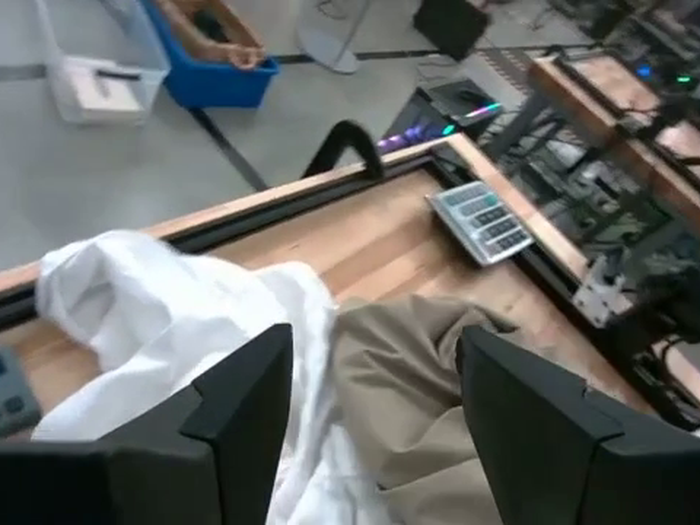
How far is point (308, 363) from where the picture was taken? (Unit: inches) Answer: Approx. 14 inches.
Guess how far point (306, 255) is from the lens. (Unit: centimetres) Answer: Approx. 50 centimetres.
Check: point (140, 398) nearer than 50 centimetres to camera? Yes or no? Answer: Yes.
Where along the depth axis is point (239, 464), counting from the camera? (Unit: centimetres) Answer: Approx. 7 centimetres.
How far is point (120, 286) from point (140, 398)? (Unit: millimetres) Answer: Approx. 75 millimetres.
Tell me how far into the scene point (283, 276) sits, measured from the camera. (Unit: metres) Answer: Approx. 0.41 metres.
